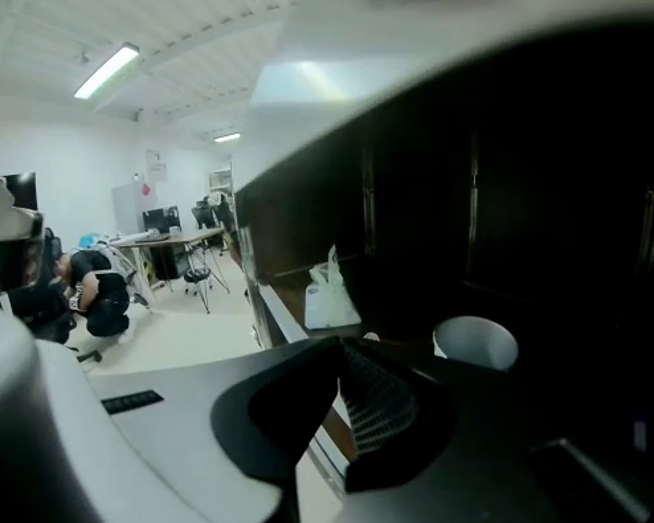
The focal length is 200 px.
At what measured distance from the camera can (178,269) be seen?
8.009 feet

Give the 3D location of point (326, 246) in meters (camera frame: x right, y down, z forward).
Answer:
(-0.002, -0.044, 0.605)

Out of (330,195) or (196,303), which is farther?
(196,303)

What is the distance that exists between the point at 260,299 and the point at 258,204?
0.25 meters

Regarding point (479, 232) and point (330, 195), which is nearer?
point (479, 232)

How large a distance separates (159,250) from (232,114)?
2408mm

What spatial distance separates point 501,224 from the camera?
29.7 centimetres

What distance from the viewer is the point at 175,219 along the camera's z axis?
8.033 feet

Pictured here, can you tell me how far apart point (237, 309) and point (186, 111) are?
3.31 metres

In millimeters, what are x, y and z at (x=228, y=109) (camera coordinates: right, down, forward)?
(-1642, -2374, 2505)

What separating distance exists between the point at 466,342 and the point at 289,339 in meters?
0.25

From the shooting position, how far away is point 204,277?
211.1cm

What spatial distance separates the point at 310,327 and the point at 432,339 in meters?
0.18

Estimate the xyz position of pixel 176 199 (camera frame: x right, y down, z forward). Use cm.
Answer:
(-263.8, -100.4, 295.9)

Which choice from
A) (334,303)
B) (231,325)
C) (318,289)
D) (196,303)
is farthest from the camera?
(196,303)

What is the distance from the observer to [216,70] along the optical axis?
167.2 centimetres

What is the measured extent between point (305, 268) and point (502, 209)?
0.50m

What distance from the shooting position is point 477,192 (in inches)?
12.94

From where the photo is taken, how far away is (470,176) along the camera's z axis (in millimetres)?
333

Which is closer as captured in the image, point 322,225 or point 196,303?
point 322,225

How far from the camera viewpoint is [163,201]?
2765mm

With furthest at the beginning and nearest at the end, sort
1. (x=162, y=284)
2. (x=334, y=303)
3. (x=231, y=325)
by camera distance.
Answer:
(x=162, y=284) > (x=231, y=325) > (x=334, y=303)

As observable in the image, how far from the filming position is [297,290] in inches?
17.77
